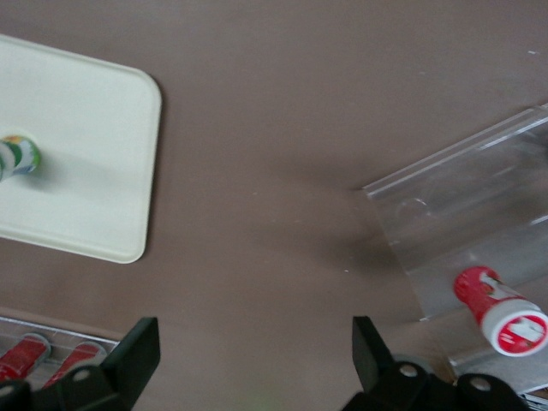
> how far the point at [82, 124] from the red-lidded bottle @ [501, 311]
51 cm or so.
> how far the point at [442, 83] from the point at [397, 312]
33 cm or so.
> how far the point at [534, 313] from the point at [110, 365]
35 cm or so.
